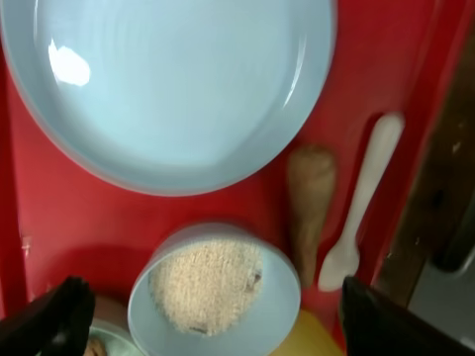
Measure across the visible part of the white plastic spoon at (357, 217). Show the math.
Actual size ≈ 15.4 cm
Endpoints: (331, 289), (397, 113)
Apparent size = √((397 − 331)² + (289 − 113)²) = 188 px
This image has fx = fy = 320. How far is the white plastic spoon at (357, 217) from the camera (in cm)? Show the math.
Distance from the camera = focal length × actual size / apparent size = 320 × 15.4 / 188 = 26.2 cm
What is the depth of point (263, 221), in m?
0.255
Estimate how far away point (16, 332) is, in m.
0.062
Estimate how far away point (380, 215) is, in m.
0.257
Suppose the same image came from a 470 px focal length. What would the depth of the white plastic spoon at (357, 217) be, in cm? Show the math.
Distance from the camera = focal length × actual size / apparent size = 470 × 15.4 / 188 = 38.5 cm
